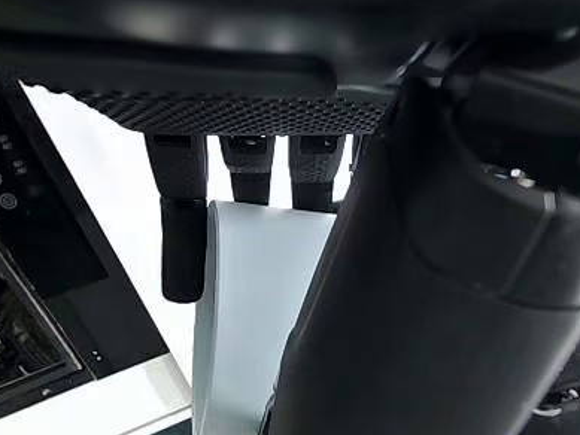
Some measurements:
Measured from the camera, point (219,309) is 14.7 centimetres away.
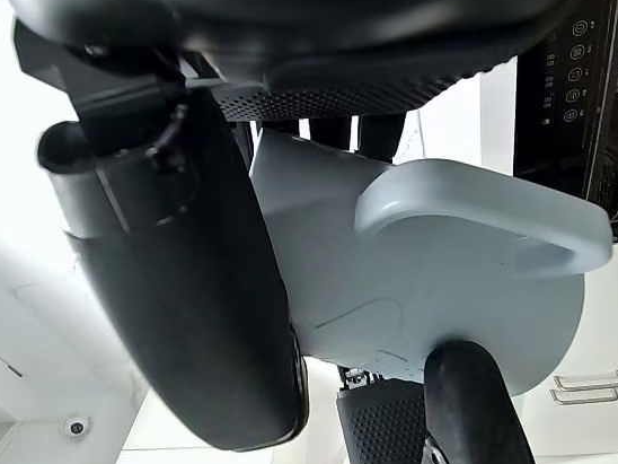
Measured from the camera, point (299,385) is 9.0 centimetres away.
